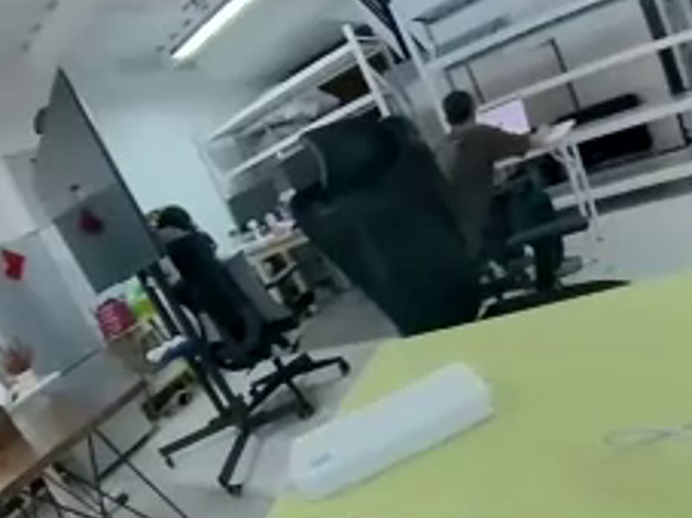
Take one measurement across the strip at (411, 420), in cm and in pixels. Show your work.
Real span: about 22.2 cm
Opposite edges: (288, 475), (489, 386)
Span in pixels = sqrt((489 - 288)^2 + (475 - 386)^2) = 220 px
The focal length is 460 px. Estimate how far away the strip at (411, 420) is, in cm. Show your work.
Distance = focal length * real span / span in pixels = 460 * 22.2 / 220 = 46.4 cm
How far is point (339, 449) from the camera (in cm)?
45.2
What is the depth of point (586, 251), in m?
2.540
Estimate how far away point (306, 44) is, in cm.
487.2
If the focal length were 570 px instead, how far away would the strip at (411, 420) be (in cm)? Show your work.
Distance = focal length * real span / span in pixels = 570 * 22.2 / 220 = 57.5 cm
